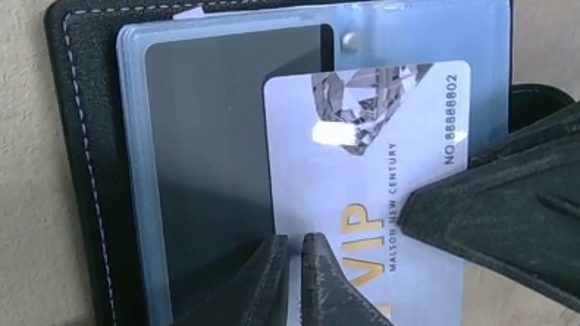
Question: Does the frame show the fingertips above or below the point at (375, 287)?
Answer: Above

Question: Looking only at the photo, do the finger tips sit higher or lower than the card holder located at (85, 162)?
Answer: Lower

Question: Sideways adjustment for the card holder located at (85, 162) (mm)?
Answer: Left: 42 millimetres

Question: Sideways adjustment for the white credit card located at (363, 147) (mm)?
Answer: Right: 18 millimetres

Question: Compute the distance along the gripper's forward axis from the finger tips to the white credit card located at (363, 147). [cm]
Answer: 2.1 centimetres

